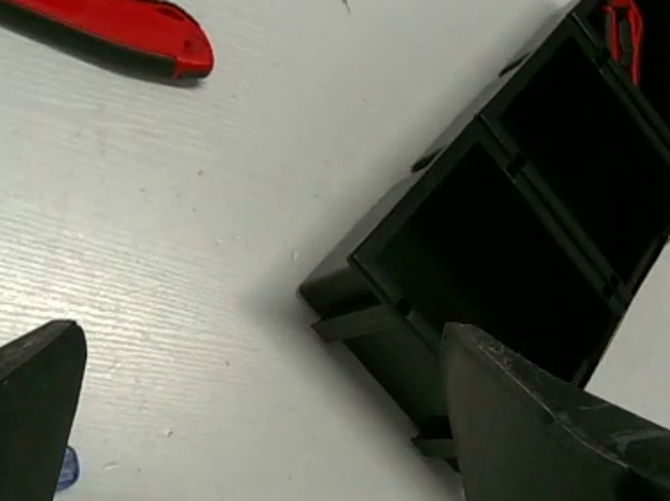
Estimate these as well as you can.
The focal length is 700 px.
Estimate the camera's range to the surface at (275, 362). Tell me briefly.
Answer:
Roughly 37.1 centimetres from the viewpoint.
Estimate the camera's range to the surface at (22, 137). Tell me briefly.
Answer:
Roughly 33.0 centimetres from the viewpoint.
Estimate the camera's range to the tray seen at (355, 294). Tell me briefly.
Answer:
Roughly 34.1 centimetres from the viewpoint.
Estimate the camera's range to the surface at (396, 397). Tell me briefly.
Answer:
Roughly 39.6 centimetres from the viewpoint.
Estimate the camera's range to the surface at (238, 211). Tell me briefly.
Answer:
Roughly 38.1 centimetres from the viewpoint.
